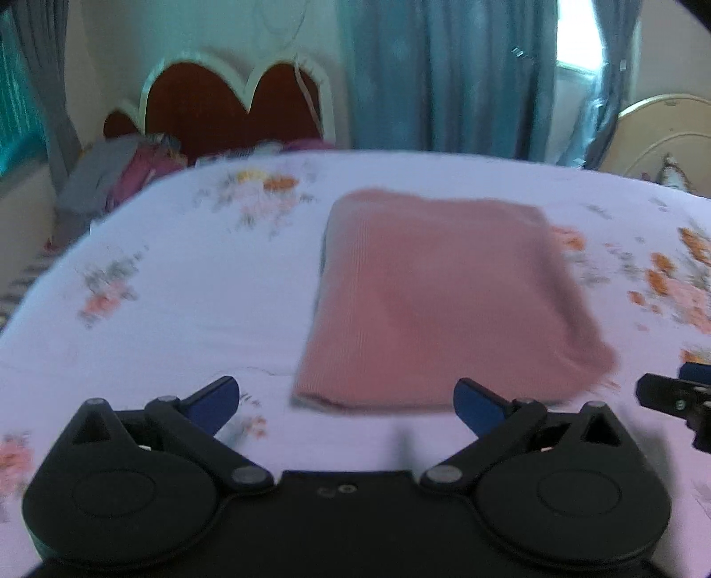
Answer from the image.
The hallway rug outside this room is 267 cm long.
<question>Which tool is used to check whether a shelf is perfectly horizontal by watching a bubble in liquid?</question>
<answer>A spirit level</answer>
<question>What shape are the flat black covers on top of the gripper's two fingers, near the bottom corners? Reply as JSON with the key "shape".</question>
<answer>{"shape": "round"}</answer>
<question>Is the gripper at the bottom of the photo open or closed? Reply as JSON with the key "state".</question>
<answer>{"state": "open"}</answer>
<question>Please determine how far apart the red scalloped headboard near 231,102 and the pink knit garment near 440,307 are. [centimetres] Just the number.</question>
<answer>151.0</answer>
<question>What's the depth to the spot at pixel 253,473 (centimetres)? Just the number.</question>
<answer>6.1</answer>
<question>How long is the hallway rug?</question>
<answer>267 cm</answer>
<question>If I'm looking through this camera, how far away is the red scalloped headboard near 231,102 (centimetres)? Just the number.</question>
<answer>127.2</answer>
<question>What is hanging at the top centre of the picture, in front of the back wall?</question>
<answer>A blue curtain</answer>
